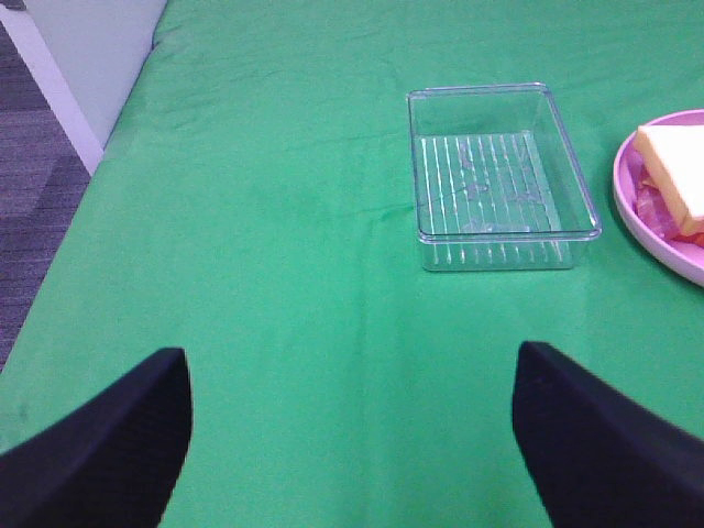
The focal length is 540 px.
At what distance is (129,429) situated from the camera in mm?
90

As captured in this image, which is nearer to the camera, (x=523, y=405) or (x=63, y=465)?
(x=63, y=465)

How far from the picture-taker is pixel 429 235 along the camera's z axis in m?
0.40

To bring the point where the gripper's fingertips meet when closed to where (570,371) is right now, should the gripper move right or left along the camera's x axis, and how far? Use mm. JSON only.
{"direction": "right", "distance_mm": 41}

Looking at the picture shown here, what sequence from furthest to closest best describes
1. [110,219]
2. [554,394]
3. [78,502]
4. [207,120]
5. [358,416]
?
[207,120], [110,219], [358,416], [554,394], [78,502]

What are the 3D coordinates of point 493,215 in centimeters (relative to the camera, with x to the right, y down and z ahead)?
(12.6, -2.2, 47.6)

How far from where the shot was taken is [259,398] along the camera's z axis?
37.8 cm

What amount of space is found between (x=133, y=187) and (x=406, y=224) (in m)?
0.27

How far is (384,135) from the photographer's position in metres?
0.56

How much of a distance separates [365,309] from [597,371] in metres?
0.17

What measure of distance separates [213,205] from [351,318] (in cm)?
18.0

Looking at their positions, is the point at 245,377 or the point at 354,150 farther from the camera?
the point at 354,150

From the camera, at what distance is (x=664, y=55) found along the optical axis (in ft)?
2.03

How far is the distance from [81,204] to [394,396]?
34.6 cm

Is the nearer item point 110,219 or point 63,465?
point 63,465

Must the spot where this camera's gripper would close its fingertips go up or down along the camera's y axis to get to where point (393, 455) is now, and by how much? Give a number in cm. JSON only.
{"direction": "down", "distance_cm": 10.6}

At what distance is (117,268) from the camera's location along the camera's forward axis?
0.46 m

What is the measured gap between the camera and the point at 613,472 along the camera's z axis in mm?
82

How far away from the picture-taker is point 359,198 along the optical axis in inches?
19.66

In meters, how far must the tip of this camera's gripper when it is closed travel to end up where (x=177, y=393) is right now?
0.04

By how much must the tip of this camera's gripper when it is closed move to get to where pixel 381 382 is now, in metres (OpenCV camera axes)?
(0.022, 0.068, 0.260)

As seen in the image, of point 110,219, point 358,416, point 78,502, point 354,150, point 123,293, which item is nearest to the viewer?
point 78,502

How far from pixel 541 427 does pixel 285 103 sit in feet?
1.77

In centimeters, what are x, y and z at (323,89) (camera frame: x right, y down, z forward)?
(-2.9, -17.0, 61.5)

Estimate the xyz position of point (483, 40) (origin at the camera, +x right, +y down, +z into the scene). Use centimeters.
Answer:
(16.2, -24.3, 66.3)

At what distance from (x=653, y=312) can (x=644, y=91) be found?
0.28 meters

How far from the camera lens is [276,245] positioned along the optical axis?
1.535 feet
